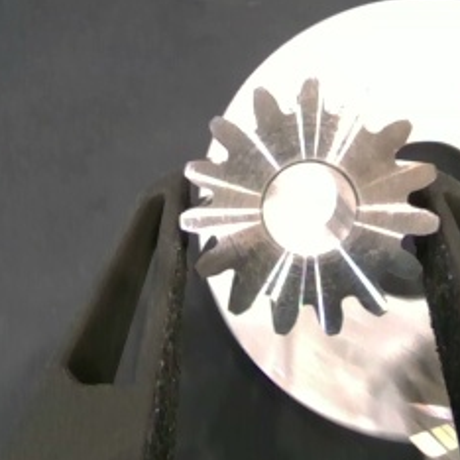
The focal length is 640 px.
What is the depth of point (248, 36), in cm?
20.8
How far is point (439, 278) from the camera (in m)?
0.10
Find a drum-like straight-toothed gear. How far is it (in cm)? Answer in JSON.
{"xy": [305, 217], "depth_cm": 10.4}
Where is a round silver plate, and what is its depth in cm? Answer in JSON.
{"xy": [398, 56], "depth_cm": 19.2}
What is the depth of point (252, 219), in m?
0.10
